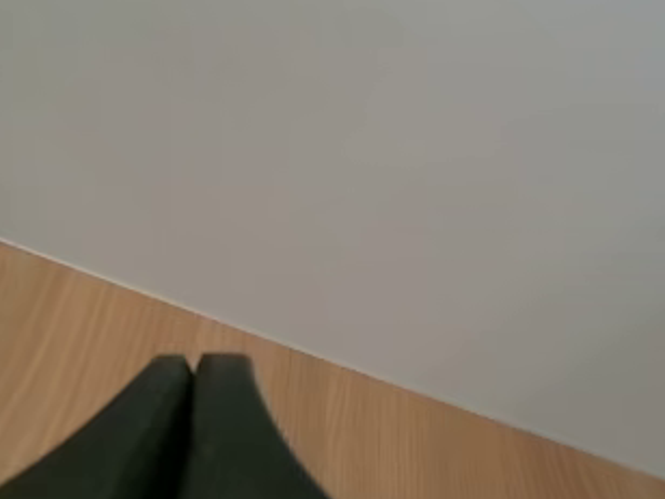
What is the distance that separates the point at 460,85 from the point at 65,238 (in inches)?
9.46

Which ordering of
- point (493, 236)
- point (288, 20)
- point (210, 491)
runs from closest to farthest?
1. point (210, 491)
2. point (288, 20)
3. point (493, 236)

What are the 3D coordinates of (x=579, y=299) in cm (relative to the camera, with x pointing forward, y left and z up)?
(49.8, -14.3, -2.8)

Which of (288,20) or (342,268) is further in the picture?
(342,268)

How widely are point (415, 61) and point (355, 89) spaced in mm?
34

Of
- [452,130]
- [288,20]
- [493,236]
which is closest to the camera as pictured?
[288,20]

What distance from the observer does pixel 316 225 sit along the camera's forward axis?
47.4 cm

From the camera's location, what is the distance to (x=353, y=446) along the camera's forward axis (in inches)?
18.75

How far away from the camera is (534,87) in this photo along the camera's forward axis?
0.427 meters

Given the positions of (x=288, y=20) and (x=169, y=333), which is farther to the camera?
(x=169, y=333)

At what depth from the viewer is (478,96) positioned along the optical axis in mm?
430

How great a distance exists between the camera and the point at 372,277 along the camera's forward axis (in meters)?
0.492

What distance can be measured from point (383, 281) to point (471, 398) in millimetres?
104

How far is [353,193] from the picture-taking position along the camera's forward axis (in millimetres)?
462

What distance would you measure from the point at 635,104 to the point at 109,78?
273 millimetres

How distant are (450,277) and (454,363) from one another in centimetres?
6.4

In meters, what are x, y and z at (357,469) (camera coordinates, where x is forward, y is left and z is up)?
(0.465, -0.013, -0.117)

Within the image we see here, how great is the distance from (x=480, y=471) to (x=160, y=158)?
0.257m

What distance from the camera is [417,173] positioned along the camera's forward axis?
0.455 meters

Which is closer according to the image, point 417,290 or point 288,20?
point 288,20

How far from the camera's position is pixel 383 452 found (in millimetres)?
483

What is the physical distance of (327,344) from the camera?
519 millimetres

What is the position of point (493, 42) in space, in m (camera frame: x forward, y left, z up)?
(0.414, -0.080, 0.104)
